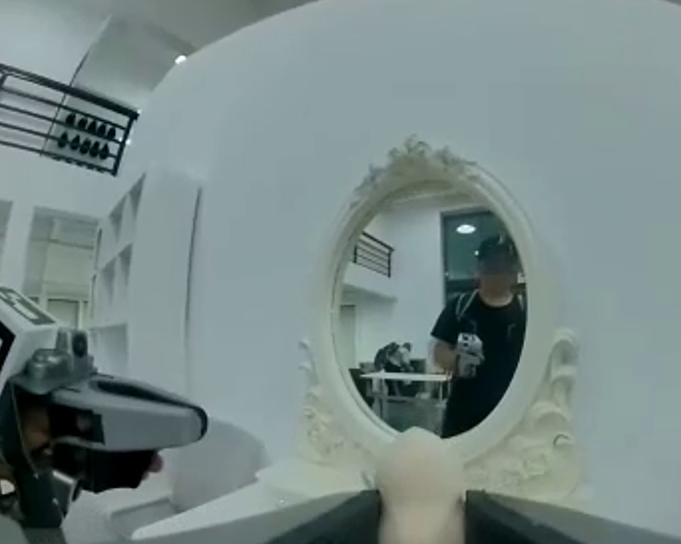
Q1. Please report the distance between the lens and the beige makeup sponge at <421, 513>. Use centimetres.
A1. 8.5 cm

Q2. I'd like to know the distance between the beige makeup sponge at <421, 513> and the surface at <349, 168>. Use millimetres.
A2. 805 mm

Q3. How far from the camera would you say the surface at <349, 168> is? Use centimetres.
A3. 80.5 cm

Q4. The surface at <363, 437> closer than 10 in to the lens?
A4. No

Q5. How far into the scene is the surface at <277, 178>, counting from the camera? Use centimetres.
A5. 101.4 cm

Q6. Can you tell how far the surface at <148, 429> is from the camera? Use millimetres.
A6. 171 mm

